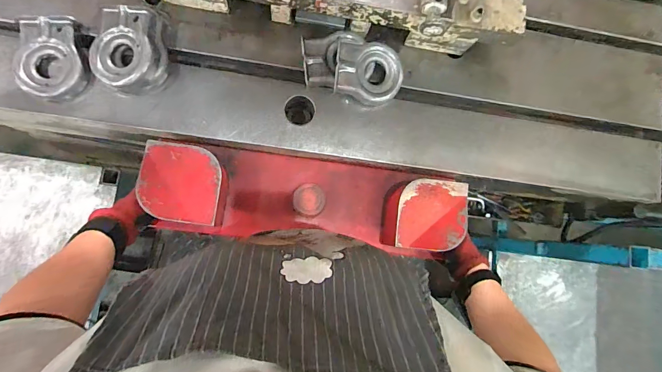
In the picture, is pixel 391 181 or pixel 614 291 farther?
pixel 614 291

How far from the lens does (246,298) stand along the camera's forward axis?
0.276 meters

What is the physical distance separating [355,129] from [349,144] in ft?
0.099

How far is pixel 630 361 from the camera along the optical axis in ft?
3.584

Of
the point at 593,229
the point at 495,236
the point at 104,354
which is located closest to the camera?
the point at 104,354

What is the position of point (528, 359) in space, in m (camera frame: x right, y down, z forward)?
(0.239, 0.209, 0.435)

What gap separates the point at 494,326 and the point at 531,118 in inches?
15.61

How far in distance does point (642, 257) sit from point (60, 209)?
126.5 centimetres

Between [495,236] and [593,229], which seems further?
[495,236]

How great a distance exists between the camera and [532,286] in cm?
103.5

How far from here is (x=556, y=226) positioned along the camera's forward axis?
92.9 centimetres

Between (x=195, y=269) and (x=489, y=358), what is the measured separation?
235 millimetres

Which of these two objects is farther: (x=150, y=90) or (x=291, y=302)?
(x=150, y=90)

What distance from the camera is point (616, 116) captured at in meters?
0.725

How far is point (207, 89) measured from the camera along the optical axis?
61.1cm

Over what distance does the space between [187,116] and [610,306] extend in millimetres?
1277

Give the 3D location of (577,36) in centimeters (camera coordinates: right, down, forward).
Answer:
(48.1, -29.2, 70.2)

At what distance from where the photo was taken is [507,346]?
0.452 meters

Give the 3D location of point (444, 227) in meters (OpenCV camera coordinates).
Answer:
(0.190, 0.069, 0.602)

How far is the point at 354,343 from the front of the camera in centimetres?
26.3

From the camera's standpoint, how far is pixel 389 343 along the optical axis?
0.861 ft

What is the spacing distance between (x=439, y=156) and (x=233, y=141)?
0.369m

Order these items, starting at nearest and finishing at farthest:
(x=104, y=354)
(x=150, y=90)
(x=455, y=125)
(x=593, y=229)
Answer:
(x=104, y=354) → (x=150, y=90) → (x=455, y=125) → (x=593, y=229)
